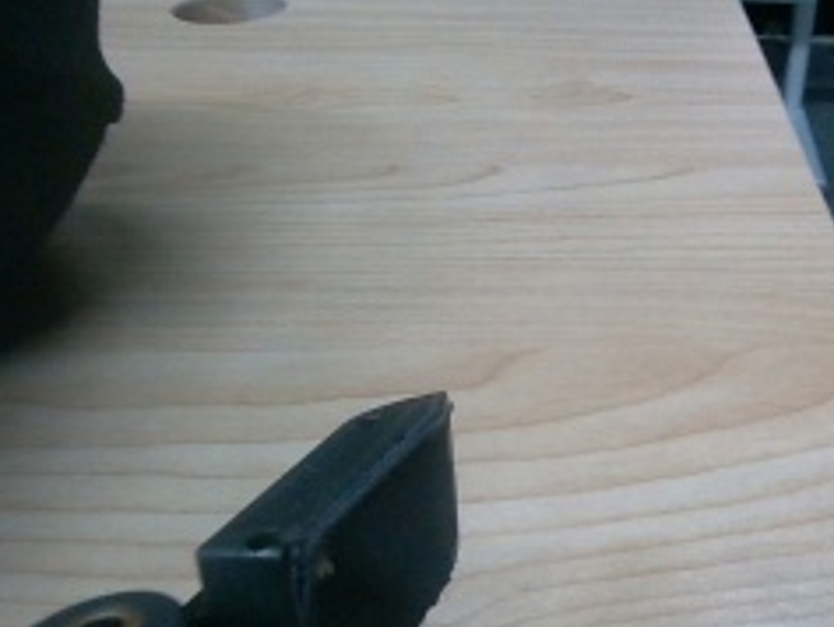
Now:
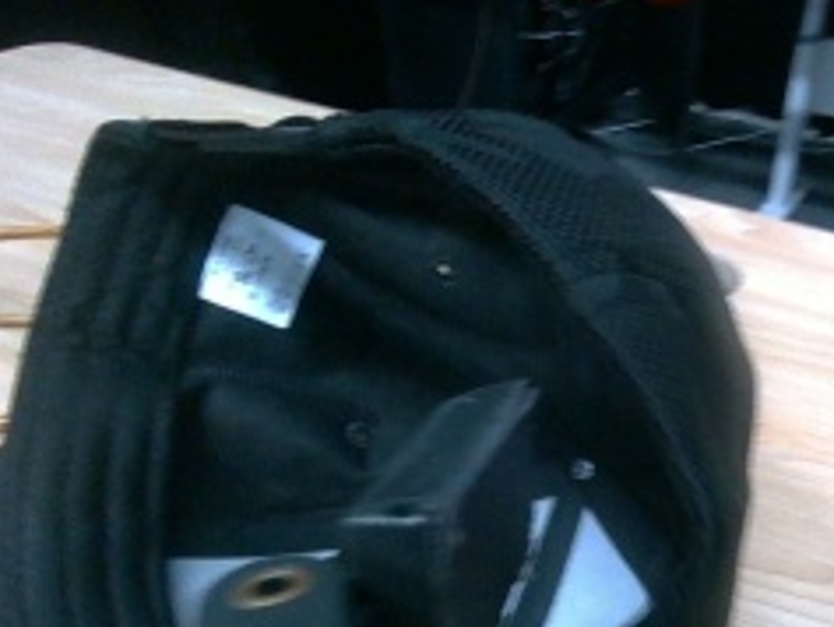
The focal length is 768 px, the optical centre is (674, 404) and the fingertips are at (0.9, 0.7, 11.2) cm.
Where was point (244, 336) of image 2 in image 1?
out of view
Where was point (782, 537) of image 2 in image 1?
[328, 156]
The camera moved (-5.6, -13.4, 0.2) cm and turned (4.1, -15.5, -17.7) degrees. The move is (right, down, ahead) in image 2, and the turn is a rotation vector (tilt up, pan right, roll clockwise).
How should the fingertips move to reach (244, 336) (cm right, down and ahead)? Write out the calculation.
In image 1: out of view, so can't triangulate
Depth by eye ≈ 22.7 cm
Right of the camera = (x − centre x) × depth ÷ focal length = (244 − 674) × 22.7 ÷ 768 = -12.7 cm
Down from the camera = (y − centre y) × depth ÷ focal length = (336 − 404) × 22.7 ÷ 768 = -2.0 cm
From the fingertips = (right, down, depth) − fingertips = (-12.7, -2.0, 22.7) − (0.9, 0.7, 11.2) = (-13.6, -2.7, 11.5) cm
If I closed now, would that point be between the fingertips? no
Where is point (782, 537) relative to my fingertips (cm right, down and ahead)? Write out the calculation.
In image 1: (328, 156)
Lens distortion: small
With the camera's turn undone = (328, 156) rotated by (-4.1, 15.5, 17.7) degrees = (631, 174)
Disparity in y = 174 − 537 = -363 px
Pixels from centre = 174 − 404 = -230 px
Depth = (focal length × move down − pixels from centre × move ahead) ÷ disparity = (768 × (-13.4) − (-230) × 0.2) ÷ (-363) = (-10291.2 − (-46)) ÷ (-363) = -10245.2 ÷ (-363) = 28.2 cm
Right of the camera = (x − centre x) × depth ÷ focal length = (782 − 674) × 28.2 ÷ 768 = 4.0 cm
Down from the camera = (y − centre y) × depth ÷ focal length = (537 − 404) × 28.2 ÷ 768 = 4.9 cm
From the fingertips = (right, down, depth) − fingertips = (4.0, 4.9, 28.2) − (0.9, 0.7, 11.2) = (3.1, 4.2, 17.0) cm
If I closed now, would that point be between the fingertips? no
